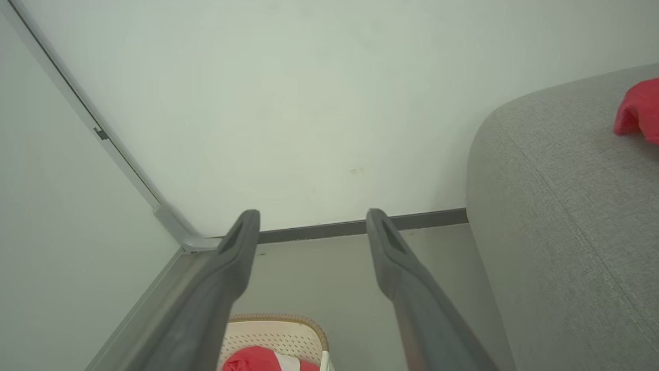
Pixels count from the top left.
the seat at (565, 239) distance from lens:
22.5 centimeters
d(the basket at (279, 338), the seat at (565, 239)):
44.7 centimeters
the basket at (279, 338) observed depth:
46.4 centimeters
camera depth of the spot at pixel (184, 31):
53.2 centimeters
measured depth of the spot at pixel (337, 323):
54.7 centimeters
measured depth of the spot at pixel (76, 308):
55.5 centimeters
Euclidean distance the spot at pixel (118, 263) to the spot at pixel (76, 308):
13.6 centimeters
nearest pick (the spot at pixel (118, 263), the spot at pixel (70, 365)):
The spot at pixel (70, 365)
